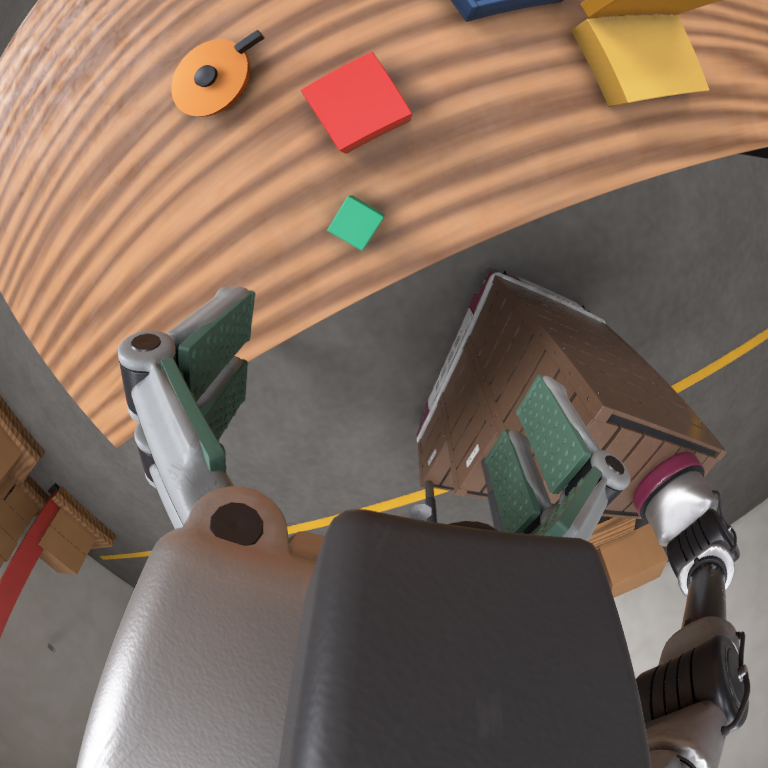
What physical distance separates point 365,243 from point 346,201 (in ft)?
0.183

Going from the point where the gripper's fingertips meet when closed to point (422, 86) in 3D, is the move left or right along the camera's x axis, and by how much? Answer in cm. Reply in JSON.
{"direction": "right", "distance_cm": 4.5}

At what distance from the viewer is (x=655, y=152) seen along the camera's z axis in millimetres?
302

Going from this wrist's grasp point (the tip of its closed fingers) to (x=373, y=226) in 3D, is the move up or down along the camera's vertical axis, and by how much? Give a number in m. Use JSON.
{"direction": "up", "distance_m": 0.184}

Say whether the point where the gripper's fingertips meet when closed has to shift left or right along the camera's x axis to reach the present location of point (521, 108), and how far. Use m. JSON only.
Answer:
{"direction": "right", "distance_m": 0.168}

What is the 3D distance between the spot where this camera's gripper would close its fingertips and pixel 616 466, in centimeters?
8.9

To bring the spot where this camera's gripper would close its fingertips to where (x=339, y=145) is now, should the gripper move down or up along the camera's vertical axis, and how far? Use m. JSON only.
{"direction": "up", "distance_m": 0.258}

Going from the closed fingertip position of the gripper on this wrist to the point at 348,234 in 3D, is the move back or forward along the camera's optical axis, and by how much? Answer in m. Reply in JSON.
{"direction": "forward", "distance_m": 0.243}

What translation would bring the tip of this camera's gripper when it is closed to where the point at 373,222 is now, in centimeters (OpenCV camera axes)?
(-1.3, -18.8, 23.5)

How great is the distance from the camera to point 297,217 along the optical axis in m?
0.399

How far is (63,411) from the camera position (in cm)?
169.6

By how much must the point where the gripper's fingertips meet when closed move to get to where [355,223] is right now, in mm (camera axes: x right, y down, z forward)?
(-34, -188, 236)

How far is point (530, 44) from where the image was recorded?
250 mm

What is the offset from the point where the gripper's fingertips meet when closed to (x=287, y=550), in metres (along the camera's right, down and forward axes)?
(-0.015, 0.023, -0.091)

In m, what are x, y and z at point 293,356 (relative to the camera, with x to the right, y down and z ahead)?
(-0.380, -0.115, 1.412)

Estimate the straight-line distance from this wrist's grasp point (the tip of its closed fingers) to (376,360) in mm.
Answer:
1279

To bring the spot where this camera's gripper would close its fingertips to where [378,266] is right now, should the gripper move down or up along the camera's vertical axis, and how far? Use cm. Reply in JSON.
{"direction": "up", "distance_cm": 15.5}

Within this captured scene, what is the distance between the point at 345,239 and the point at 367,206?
0.156 ft

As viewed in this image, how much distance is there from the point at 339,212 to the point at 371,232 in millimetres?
45

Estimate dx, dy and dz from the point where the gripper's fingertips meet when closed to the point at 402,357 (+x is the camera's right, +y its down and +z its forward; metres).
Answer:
(0.074, -0.109, 1.263)
